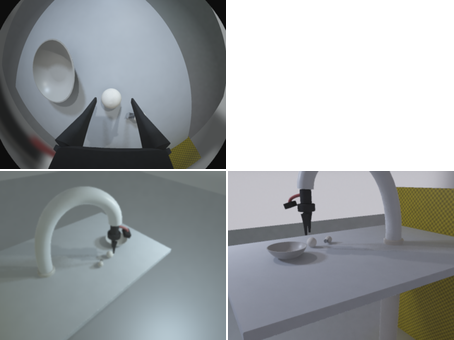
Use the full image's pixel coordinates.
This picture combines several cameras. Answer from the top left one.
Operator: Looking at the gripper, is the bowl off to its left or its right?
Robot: Left.
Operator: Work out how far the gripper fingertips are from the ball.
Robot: 1.8 centimetres.
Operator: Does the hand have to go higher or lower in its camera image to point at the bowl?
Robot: Up.
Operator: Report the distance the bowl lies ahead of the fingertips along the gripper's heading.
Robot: 5.4 centimetres.
